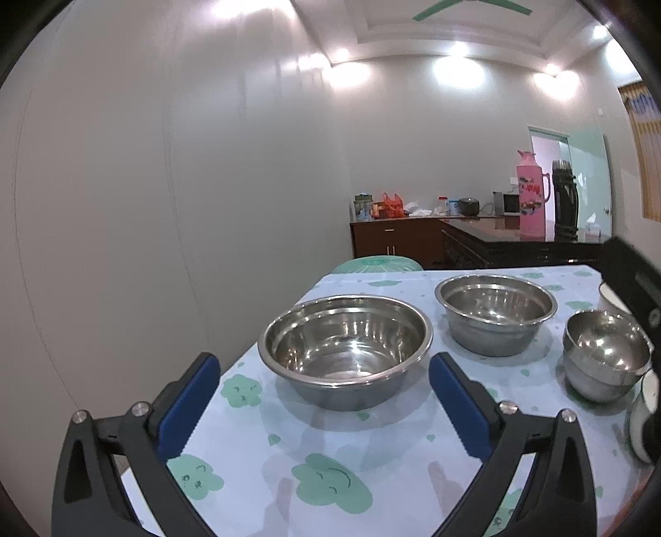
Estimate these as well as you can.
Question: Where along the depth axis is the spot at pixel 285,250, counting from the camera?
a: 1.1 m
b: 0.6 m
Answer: a

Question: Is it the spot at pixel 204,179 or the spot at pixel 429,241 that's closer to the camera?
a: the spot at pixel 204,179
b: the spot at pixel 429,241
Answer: a

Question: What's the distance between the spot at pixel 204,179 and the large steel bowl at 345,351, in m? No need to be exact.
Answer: 0.6 m

